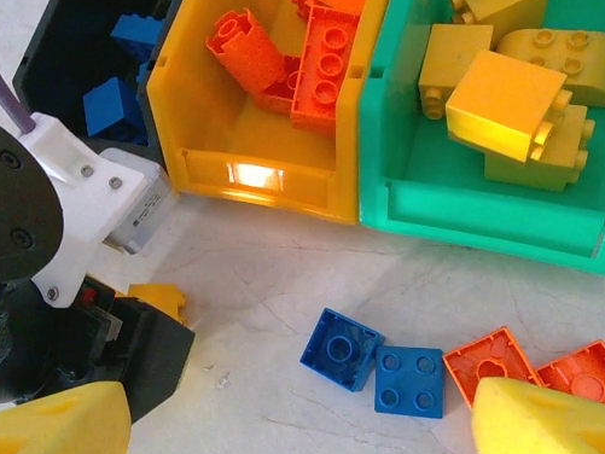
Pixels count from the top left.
From where the picture was taken, the orange bin at (262,170) is about 10.1 inches away.
The z-distance from the camera to the point at (187,205) is 12.8 inches.
Between the point at (182,35) and the green bin at (490,219), the one that lies farther from the camera is the point at (182,35).
